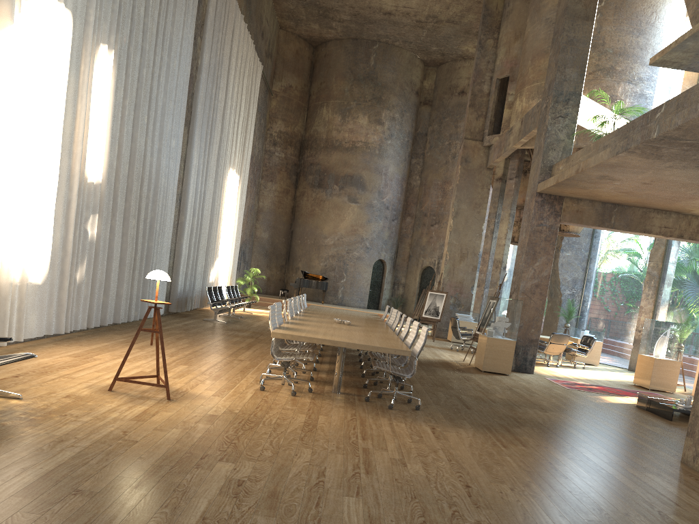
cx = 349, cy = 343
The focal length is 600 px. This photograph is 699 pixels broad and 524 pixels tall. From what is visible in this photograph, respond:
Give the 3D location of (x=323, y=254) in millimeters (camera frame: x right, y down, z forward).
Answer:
(-1119, -3860, 26225)

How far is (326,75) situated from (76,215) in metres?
19.9

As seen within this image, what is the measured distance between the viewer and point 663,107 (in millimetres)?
8218

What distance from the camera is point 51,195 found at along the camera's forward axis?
8.07 meters

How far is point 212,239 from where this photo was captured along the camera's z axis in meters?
17.6

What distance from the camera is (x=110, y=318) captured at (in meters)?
10.7

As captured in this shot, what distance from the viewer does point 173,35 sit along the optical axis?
1181cm

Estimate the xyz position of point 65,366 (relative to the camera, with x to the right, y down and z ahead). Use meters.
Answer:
(-3.33, 0.27, 7.03)

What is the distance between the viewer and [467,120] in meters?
19.4

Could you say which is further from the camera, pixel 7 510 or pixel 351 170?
pixel 351 170

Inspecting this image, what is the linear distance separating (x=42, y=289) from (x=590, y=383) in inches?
415

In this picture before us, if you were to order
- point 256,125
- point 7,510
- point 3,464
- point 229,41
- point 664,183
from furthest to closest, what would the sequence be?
point 256,125, point 229,41, point 664,183, point 3,464, point 7,510

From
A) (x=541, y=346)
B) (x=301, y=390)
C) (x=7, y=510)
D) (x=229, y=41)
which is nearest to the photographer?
(x=7, y=510)

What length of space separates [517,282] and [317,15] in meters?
16.3

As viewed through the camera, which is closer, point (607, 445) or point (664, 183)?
point (607, 445)

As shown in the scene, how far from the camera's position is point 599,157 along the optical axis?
31.4 ft

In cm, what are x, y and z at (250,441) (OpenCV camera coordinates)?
(-83, 83, 503)

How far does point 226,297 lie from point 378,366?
48.0 ft

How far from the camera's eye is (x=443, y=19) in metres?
22.4

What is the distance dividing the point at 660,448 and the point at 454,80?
22850 mm

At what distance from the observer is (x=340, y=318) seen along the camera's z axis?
10.7m

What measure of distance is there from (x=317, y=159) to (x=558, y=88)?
1519cm

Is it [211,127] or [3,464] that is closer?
[3,464]
